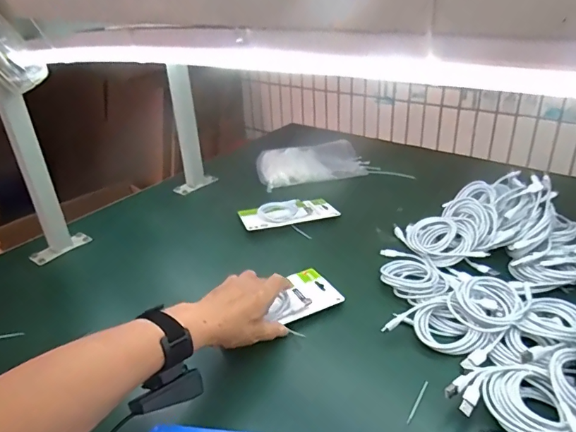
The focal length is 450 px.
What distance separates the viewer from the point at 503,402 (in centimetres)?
46.9

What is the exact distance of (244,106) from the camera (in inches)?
79.16

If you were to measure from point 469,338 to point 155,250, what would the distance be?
57.6cm

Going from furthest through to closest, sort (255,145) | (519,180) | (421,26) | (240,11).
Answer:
(255,145), (519,180), (240,11), (421,26)

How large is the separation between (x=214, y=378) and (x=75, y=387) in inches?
9.13

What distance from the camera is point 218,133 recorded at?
2.037 m

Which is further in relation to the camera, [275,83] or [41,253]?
[275,83]

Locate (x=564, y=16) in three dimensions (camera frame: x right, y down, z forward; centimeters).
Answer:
(14.8, -10.7, 24.2)

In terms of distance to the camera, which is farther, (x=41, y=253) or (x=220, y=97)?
(x=220, y=97)

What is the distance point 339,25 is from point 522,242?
49.3 centimetres

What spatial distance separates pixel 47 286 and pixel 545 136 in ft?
4.505

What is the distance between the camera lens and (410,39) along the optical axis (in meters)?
0.292

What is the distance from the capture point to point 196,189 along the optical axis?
99.2 centimetres

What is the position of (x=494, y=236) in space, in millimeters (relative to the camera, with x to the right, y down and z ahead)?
(312, 31, 683)

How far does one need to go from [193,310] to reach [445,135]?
129.4 cm

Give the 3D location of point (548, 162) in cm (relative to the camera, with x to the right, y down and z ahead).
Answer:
(79.9, -16.3, 138.3)

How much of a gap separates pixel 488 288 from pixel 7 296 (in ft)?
2.428

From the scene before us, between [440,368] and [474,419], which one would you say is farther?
[440,368]

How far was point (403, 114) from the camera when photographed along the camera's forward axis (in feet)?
5.268

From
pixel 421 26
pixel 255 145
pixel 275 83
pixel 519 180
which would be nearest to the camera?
pixel 421 26

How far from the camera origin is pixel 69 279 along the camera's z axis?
79.5cm

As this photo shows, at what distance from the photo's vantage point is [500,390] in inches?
18.85

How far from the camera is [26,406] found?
322 millimetres
